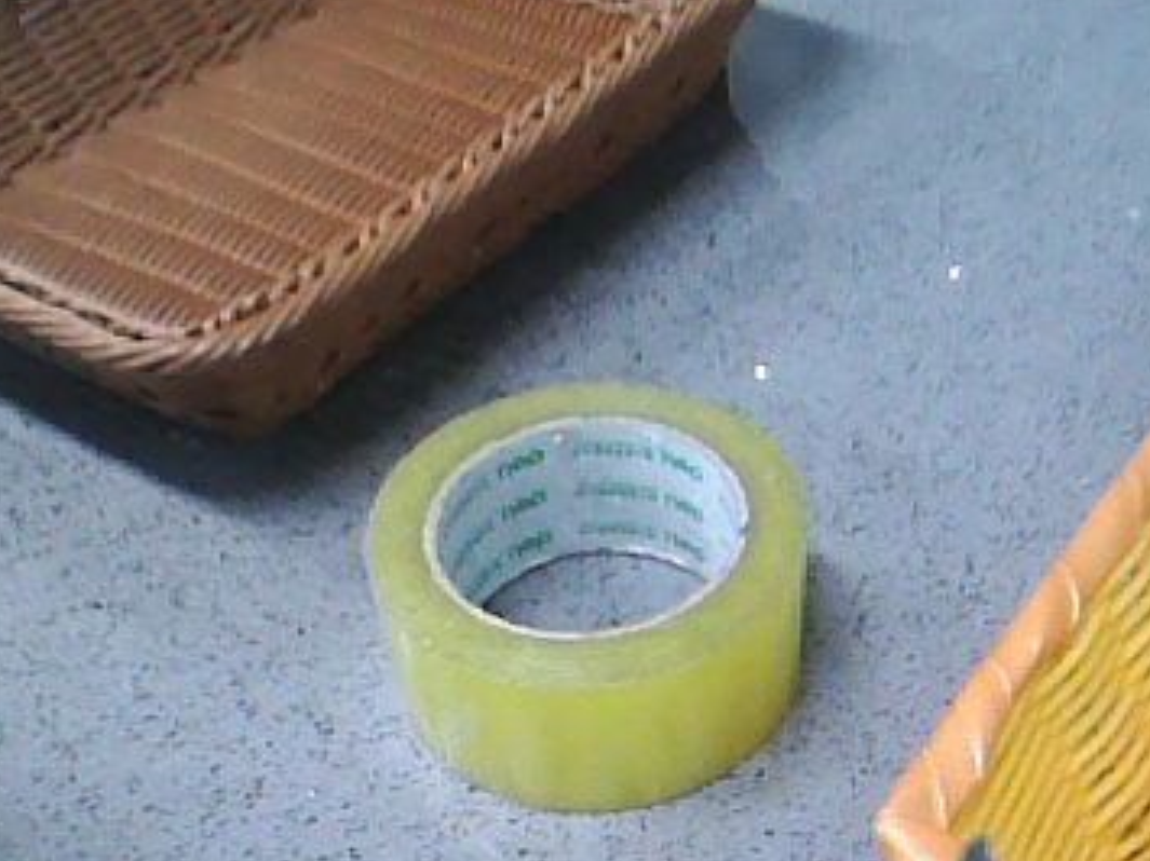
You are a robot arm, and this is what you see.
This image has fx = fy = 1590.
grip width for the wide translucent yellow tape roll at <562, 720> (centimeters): 10.3
